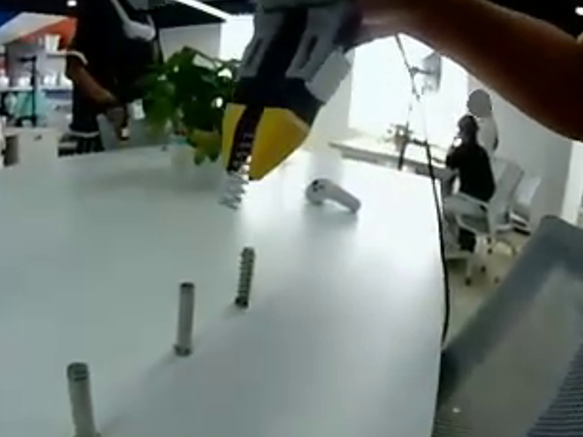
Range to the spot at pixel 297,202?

Estimated at 35.3 in.

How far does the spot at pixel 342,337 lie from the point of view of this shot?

The depth is 14.2 in.

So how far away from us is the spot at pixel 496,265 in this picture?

Roughly 143.5 in.

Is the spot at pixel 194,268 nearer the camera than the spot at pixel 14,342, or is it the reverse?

It's the spot at pixel 14,342.

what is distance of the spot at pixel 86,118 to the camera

57.1 in, roughly.

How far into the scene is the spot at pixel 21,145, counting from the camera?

It's 100.5 in away.

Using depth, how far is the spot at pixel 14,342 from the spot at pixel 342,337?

It's about 11.4 in.

